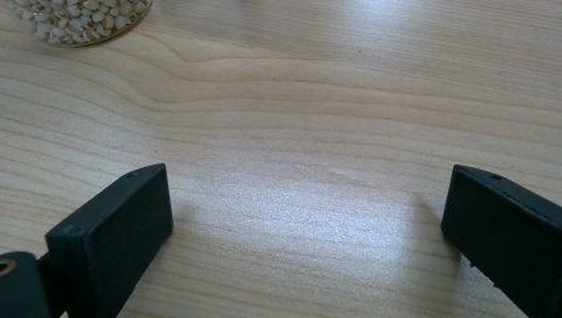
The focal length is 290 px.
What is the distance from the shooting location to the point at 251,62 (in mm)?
132

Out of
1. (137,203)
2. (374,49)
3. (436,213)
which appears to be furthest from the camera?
(374,49)

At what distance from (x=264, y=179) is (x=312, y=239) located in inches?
1.07

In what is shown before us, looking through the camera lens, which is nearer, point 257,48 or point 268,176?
point 268,176

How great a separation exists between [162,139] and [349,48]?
9.4cm

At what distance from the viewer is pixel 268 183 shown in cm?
10.5

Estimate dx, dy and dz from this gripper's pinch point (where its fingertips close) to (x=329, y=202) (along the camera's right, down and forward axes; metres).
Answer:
(0.009, 0.009, -0.010)

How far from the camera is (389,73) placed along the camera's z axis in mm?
130

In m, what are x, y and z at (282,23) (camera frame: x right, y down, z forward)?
(0.001, -0.068, 0.144)

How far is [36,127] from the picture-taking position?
0.12m

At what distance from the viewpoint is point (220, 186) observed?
0.10 m

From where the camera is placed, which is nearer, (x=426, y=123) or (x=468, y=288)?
(x=468, y=288)

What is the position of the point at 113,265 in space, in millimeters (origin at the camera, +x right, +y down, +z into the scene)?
(-37, 23, 63)

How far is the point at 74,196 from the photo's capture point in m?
0.10

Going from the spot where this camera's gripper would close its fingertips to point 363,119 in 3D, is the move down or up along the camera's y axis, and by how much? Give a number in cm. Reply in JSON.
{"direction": "up", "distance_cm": 2.2}

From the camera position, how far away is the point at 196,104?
4.79 inches

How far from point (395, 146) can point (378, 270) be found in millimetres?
48

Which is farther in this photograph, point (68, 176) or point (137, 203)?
point (68, 176)

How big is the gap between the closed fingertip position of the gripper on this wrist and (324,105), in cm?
3.2

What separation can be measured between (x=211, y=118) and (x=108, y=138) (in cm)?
4.1

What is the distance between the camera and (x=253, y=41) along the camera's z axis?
0.14 m

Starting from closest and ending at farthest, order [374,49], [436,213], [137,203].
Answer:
[137,203], [436,213], [374,49]

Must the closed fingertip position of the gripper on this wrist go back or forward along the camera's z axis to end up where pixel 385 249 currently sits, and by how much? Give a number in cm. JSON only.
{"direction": "back", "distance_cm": 1.8}

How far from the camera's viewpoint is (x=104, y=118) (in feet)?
0.39

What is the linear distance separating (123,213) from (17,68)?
11.9 centimetres

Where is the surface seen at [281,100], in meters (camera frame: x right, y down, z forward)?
(0.001, -0.025, 0.123)

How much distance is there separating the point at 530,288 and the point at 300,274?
0.185 ft
